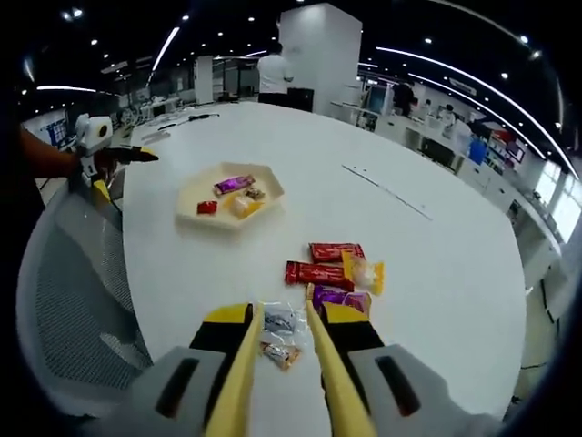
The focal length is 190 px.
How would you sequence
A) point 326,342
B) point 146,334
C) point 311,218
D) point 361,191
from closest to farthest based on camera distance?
point 326,342, point 146,334, point 311,218, point 361,191

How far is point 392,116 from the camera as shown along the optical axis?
191.7 centimetres

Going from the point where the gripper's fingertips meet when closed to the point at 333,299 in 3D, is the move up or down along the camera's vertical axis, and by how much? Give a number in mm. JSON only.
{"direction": "down", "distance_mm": 38}

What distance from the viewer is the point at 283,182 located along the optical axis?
0.435 meters

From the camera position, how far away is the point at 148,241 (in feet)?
0.889

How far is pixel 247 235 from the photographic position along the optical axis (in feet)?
0.998

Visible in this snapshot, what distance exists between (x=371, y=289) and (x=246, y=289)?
16.8cm

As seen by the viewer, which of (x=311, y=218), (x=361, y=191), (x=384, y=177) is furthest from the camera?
(x=384, y=177)

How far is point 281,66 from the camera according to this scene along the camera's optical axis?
1.750m

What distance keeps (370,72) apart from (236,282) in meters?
7.343

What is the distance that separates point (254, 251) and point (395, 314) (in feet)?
0.732

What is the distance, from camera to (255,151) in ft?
1.879

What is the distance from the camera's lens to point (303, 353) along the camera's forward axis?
17.4 centimetres

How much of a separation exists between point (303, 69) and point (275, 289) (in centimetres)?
329.0

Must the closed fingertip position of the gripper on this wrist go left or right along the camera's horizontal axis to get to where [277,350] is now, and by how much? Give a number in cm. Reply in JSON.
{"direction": "left", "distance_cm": 2.2}

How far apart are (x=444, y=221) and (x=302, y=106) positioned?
2.780 meters

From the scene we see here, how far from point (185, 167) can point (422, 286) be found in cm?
62.3

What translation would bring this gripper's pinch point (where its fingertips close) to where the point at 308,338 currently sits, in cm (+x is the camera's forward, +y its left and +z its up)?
(6.0, -1.2, -7.7)

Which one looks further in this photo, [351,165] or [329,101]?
[329,101]

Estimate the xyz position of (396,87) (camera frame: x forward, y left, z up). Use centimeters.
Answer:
(298.9, -239.8, 296.6)

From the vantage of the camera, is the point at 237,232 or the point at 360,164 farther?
the point at 360,164

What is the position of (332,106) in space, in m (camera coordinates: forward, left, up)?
(2.679, -0.722, 1.867)

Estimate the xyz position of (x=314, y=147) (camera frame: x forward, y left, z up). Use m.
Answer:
(0.634, -0.091, 0.257)

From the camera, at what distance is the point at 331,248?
0.276m

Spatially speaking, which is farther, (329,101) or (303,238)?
(329,101)

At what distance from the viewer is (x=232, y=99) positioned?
17.721 ft

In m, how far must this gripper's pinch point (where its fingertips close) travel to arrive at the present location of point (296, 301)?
0.107
